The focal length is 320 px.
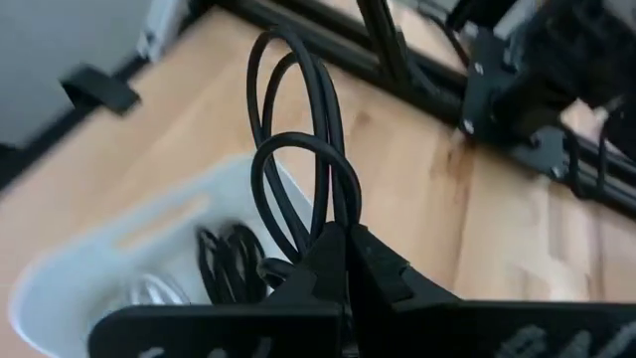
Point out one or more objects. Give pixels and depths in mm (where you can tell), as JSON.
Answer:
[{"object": "pale coil", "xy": [152, 292], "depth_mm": 212}, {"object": "white tray", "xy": [150, 234], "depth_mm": 229}, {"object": "black cable", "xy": [299, 149]}]

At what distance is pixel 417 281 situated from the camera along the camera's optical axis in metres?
0.067

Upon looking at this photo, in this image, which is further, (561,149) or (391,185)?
(561,149)

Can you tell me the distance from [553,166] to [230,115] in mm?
333

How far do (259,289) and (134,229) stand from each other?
10.0 cm

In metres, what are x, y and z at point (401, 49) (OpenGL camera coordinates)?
(0.085, 0.131, -0.319)

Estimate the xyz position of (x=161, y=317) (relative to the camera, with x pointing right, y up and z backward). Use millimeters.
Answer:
(-17, -15, -35)

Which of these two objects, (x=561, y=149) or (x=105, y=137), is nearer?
(x=105, y=137)

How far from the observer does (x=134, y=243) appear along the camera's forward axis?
22.4 centimetres

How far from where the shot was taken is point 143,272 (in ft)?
0.712

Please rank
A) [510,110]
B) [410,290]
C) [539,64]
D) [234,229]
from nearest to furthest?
1. [410,290]
2. [234,229]
3. [539,64]
4. [510,110]

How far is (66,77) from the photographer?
0.266 meters

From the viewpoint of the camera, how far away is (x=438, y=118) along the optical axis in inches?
14.01

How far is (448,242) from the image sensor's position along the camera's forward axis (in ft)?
0.949

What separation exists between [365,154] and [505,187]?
0.157m

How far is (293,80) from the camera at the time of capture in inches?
13.08

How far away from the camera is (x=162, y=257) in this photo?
0.224m

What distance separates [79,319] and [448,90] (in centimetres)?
38.2
